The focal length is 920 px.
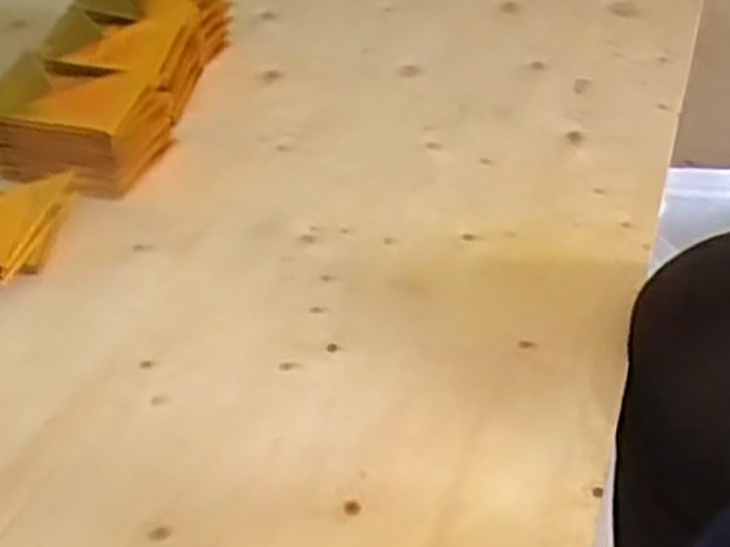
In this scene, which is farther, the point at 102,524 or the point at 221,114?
the point at 221,114

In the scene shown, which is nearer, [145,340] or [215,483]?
[215,483]

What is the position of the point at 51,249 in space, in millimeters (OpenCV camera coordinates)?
(-193, -15, 593)

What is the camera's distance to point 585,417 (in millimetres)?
484

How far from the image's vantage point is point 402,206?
0.63 meters

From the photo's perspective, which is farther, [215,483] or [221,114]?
[221,114]

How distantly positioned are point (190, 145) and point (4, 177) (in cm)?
12.8

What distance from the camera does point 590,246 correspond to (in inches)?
23.50

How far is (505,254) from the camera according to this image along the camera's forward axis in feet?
1.94

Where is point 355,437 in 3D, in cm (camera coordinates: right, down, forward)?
(-0.5, 8.5, 48.3)

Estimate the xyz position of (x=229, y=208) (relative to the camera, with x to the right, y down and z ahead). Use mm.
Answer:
(-91, -44, 638)

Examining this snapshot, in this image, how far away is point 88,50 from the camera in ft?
2.31

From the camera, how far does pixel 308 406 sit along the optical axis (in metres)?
0.50

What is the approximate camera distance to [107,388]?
51.7 cm

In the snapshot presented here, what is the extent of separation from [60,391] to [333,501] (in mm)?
166

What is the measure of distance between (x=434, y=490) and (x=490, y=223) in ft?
0.70

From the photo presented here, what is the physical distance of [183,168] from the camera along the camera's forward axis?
2.198 feet

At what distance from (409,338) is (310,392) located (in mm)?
67

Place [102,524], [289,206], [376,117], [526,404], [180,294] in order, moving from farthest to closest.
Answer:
1. [376,117]
2. [289,206]
3. [180,294]
4. [526,404]
5. [102,524]

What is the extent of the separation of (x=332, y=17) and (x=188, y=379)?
0.45 meters

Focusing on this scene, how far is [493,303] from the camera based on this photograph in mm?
551

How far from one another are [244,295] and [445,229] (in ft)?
0.46

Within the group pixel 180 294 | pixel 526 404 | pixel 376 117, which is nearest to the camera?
pixel 526 404
